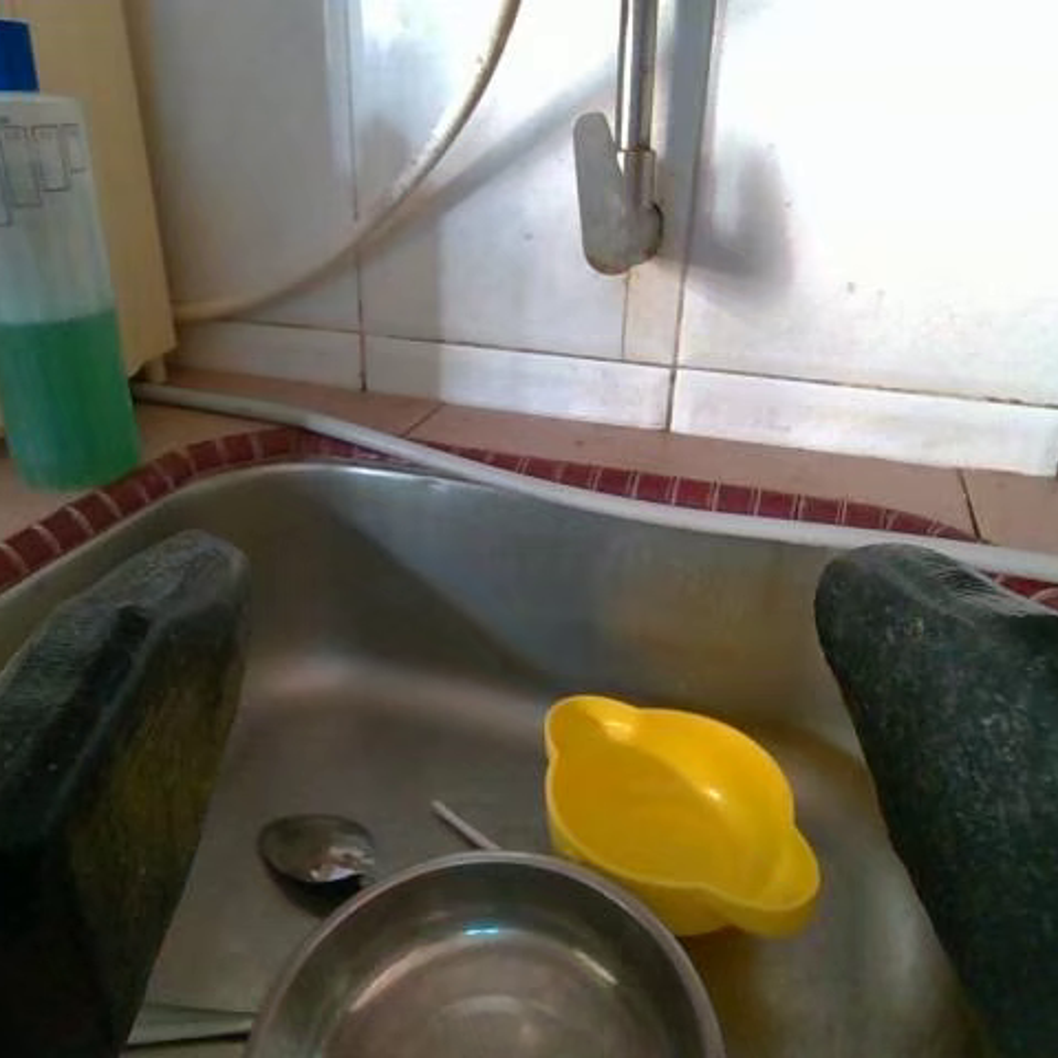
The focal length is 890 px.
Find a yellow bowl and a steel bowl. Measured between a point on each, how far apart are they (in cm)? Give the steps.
Yellow bowl: at (671, 840), depth: about 38.9 cm
Steel bowl: at (488, 959), depth: about 34.4 cm
Gap across the image: about 8.8 cm
Depth gap = 38.9 - 34.4 = 4.5 cm
Distance = sqrt(gap across the image^2 + depth gap^2) = sqrt(8.8^2 + 4.5^2) = 9.9 cm
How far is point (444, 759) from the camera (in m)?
0.465
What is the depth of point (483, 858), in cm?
35.0
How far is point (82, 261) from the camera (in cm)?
38.3
